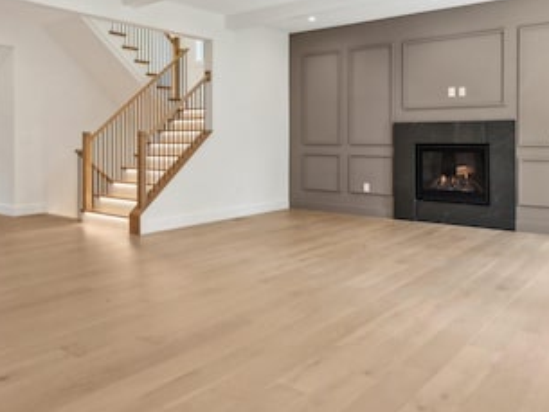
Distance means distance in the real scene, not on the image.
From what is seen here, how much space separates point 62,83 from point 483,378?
7.17 m

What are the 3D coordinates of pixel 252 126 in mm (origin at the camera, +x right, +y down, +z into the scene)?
(-362, -1218, 7911)

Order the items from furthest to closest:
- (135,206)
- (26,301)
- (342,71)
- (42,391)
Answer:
(342,71), (135,206), (26,301), (42,391)

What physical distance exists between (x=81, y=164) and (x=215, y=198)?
2026mm

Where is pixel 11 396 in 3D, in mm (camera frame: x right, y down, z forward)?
(-1169, 843, 2255)

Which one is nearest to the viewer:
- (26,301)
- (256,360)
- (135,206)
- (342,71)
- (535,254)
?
(256,360)

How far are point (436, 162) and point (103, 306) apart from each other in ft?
17.7

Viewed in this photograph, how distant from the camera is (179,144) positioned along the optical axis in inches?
300

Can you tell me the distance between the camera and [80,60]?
25.9ft

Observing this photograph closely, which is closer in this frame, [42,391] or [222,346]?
[42,391]

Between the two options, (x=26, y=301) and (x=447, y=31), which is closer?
(x=26, y=301)

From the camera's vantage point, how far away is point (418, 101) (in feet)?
24.6

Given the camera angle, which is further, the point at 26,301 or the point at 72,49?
the point at 72,49

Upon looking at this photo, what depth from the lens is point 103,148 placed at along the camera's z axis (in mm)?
7623

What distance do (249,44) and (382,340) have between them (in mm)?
5576

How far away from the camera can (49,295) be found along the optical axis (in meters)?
3.72

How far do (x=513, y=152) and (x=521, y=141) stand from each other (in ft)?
0.49

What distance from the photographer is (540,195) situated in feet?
22.4

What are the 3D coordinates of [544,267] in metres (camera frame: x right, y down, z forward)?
(2.34, 0.51, 5.17)

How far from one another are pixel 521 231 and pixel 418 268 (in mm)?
2698

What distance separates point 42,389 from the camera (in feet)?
7.66

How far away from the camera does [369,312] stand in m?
3.66

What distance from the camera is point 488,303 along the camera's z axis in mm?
4003
